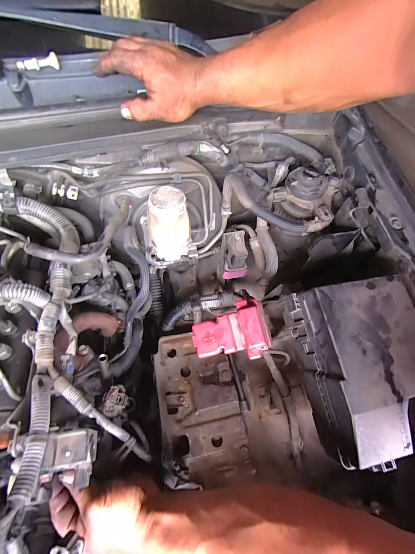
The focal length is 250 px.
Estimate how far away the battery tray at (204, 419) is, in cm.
49.2
